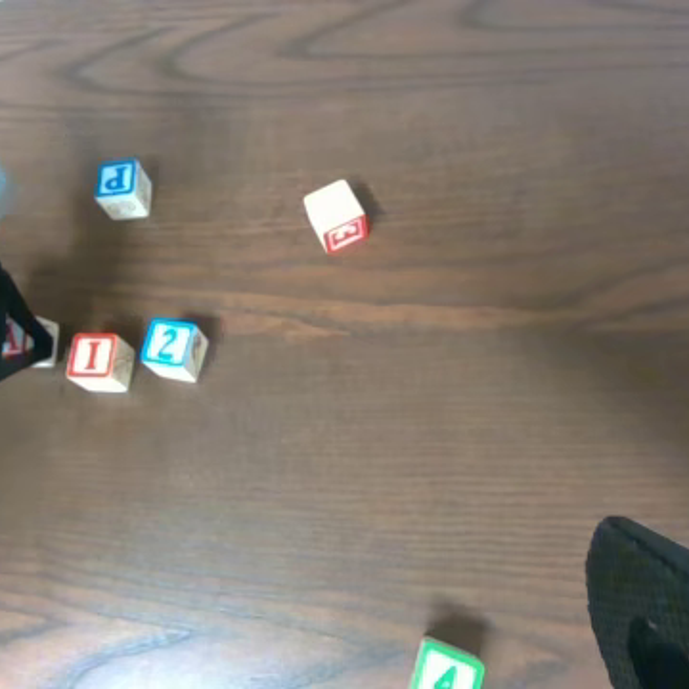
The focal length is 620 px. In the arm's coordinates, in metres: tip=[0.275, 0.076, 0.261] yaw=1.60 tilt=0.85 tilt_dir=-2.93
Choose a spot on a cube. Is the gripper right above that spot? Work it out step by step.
Cube: at (125, 188)
Where the gripper would land: (377, 594)
Gap right in the image ≈ -0.157 m
Gap up in the image ≈ 0.262 m
Image right, in the arm's axes = (cos(yaw), sin(yaw)) = (cos(1.60), sin(1.60)) = (-0.029, 1.000)
Image up, in the arm's axes = (-sin(yaw), cos(yaw)) = (-1.000, -0.029)
Move = gap right × image right + gap up × image up = -0.157 × (-0.029, 1.000) + 0.262 × (-1.000, -0.029) = (-0.257, -0.165) m
Target = tip + move = (0.275, 0.076) + (-0.257, -0.165) = (0.018, -0.089) m
Length of the move = √((-0.257)² + (-0.165)²) = 0.305 m
Lined up (within 0.02 m)? 0.305 ≥ 0.02, so no
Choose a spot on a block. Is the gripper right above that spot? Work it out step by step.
Block: at (333, 209)
Where the gripper would land: (377, 594)
Gap right in the image ≈ -0.012 m
Gap up in the image ≈ 0.227 m
Image right, in the arm's axes = (cos(yaw), sin(yaw)) = (cos(1.60), sin(1.60)) = (-0.029, 1.000)
Image up, in the arm's axes = (-sin(yaw), cos(yaw)) = (-1.000, -0.029)
Move = gap right × image right + gap up × image up = -0.012 × (-0.029, 1.000) + 0.227 × (-1.000, -0.029) = (-0.227, -0.019) m
Target = tip + move = (0.275, 0.076) + (-0.227, -0.019) = (0.048, 0.057) m
Length of the move = √((-0.227)² + (-0.019)²) = 0.228 m
Lined up (within 0.02 m)? 0.228 ≥ 0.02, so no
